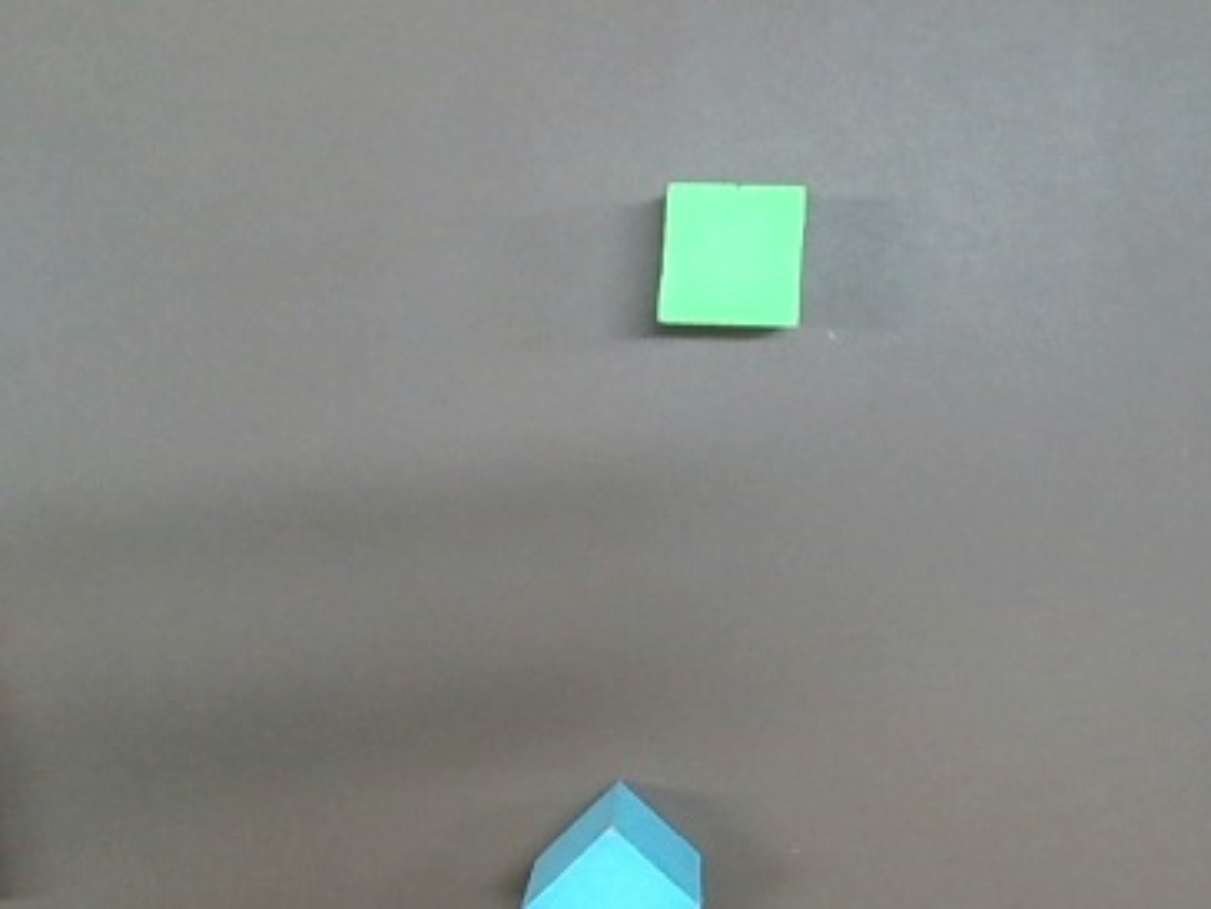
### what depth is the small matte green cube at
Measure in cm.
53.9 centimetres.

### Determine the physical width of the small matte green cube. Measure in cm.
5.7 centimetres.

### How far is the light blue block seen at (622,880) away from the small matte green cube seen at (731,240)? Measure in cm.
29.1 centimetres.

